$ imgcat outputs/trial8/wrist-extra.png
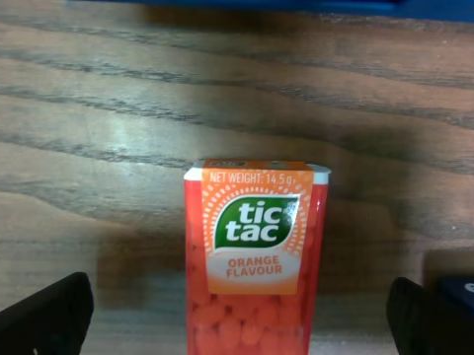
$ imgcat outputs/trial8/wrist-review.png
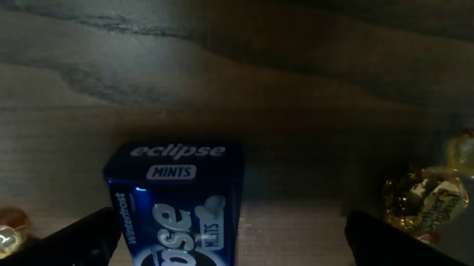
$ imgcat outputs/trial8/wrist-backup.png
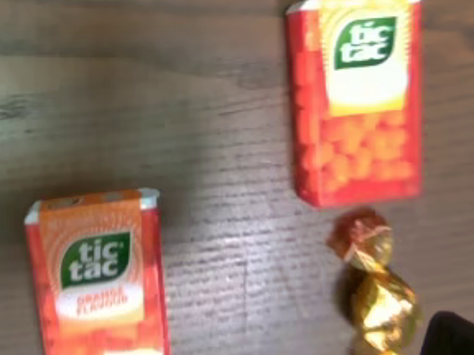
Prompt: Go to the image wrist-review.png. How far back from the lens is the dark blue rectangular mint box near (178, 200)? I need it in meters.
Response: Approximately 0.068 m

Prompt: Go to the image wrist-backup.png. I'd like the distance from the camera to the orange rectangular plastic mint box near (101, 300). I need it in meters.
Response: Approximately 0.156 m

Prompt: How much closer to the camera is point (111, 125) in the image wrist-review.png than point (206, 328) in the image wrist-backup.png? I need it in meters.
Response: 0.101 m

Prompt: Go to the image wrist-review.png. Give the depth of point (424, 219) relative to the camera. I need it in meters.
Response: Approximately 0.083 m

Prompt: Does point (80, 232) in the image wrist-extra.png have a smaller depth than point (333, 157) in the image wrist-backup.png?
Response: Yes

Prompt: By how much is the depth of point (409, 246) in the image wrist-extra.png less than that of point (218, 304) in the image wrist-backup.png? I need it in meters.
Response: 0.078 m

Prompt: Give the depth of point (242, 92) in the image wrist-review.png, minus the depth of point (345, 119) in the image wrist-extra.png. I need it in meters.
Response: -0.020 m

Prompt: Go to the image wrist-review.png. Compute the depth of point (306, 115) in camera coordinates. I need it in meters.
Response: Approximately 0.081 m

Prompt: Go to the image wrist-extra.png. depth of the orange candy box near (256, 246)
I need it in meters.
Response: Approximately 0.087 m

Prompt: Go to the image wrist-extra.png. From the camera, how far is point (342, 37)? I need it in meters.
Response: Approximately 0.093 m

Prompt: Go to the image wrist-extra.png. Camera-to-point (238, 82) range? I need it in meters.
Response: Approximately 0.094 m

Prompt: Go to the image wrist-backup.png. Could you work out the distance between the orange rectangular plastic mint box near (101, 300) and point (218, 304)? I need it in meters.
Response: Approximately 0.043 m

